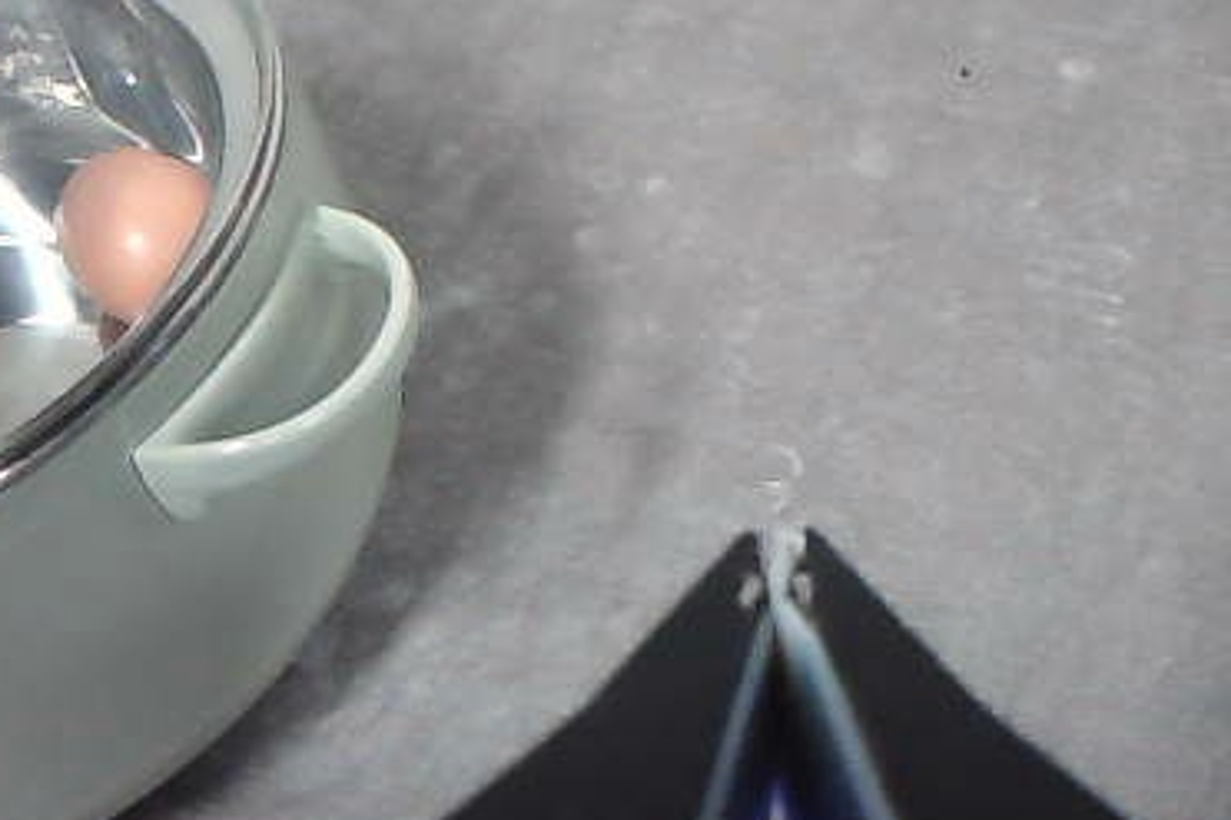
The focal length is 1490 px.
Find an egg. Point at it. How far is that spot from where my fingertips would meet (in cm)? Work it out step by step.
Where the fingertips would meet: pixel (778, 569), depth ~ 13.4 cm
Egg: pixel (131, 217), depth ~ 39.1 cm
Forward = object depth - fingertip depth = 39.1 - 13.4 = 25.7 cm
Right of the fingertips ~ -16.9 cm
Down from the fingertips ~ -4.2 cm
Straight-line distance = sqrt(forward**2 + right**2 + down**2) = sqrt(25.7**2 + (-16.9)**2 + (-4.2)**2) = 31.0 cm
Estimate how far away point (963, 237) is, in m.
0.489
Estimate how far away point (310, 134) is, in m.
0.347
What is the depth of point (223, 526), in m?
0.322
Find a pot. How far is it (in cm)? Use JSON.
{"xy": [28, 536], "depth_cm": 28.1}
